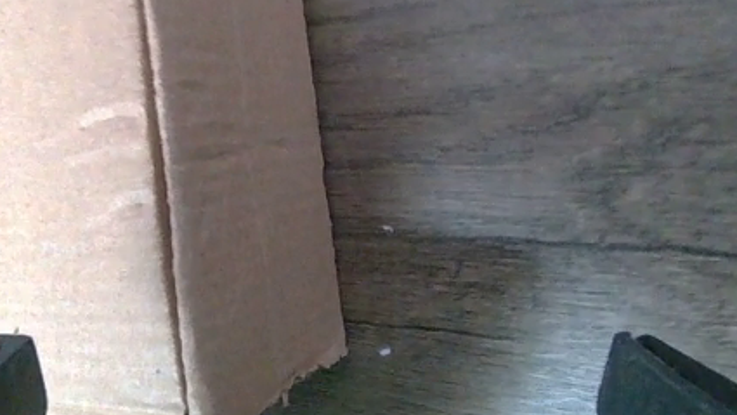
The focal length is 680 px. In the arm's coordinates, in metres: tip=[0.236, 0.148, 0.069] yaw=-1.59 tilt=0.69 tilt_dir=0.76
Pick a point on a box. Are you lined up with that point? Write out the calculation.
Box: at (58, 144)
Going straight down, the gripper lands at: (455, 299)
Error right in the image ~ -0.058 m
Error up in the image ~ 0.033 m
Image right, in the arm's axes = (cos(yaw), sin(yaw)) = (cos(-1.59), sin(-1.59)) = (-0.019, -1.000)
Image up, in the arm's axes = (-sin(yaw), cos(yaw)) = (1.000, -0.019)
Move = error right * image right + error up * image up = -0.058 * (-0.019, -1.000) + 0.033 * (1.000, -0.019) = (0.034, 0.057) m
Goal = tip + move = (0.236, 0.148) + (0.034, 0.057) = (0.270, 0.205) m
Length of the move = sqrt(0.034**2 + 0.057**2) = 0.066 m
Lined up (within 0.02 m)? 0.066 >= 0.02, so no
